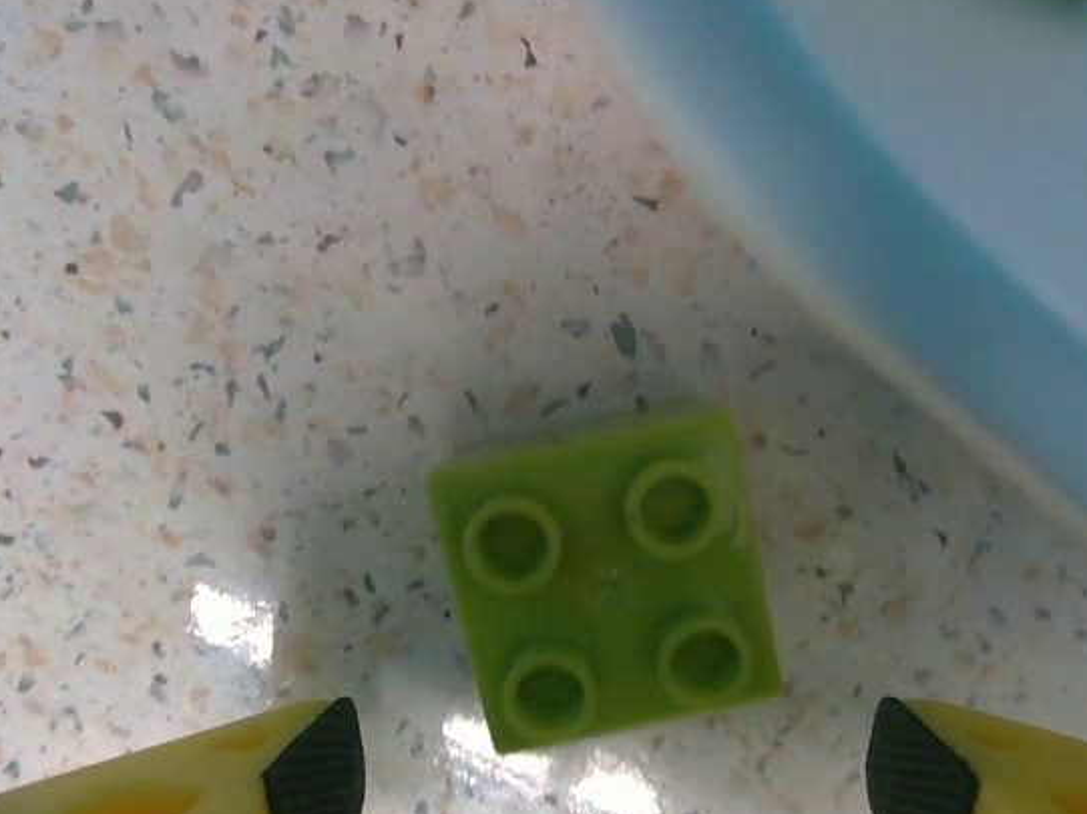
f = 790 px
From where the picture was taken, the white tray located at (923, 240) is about 9.2 cm away.
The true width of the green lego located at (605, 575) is 3.1 cm.
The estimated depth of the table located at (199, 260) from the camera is 9.3 cm.
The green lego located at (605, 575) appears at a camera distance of 8.0 cm.
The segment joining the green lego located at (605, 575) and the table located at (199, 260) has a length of 6.1 cm.
